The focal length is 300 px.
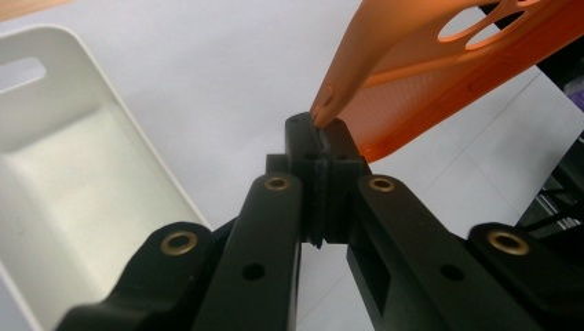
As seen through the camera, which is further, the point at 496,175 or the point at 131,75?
the point at 496,175

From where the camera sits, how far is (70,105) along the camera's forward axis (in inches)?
10.15

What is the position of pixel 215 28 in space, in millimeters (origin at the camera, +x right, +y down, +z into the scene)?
(-88, -158, 343)

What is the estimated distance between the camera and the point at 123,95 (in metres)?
0.29

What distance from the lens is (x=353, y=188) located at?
0.275ft

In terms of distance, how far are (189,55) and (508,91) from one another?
457 millimetres

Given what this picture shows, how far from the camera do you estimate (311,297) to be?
27.6 centimetres

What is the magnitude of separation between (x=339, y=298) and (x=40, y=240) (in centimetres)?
25.0

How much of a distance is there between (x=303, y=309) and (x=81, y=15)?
0.36 m

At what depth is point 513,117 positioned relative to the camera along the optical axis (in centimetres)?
43.3

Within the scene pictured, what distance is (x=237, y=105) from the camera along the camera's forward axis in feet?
1.04

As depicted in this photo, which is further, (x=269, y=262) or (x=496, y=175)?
(x=496, y=175)

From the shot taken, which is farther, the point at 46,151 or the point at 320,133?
the point at 46,151

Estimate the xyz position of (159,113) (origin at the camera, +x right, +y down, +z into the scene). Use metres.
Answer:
(-0.130, -0.051, 0.292)

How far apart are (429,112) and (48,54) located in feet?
0.85

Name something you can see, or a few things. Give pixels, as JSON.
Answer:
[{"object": "phone case", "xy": [442, 76]}]

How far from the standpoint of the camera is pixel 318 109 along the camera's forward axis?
11.2 cm

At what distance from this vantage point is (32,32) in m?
0.19
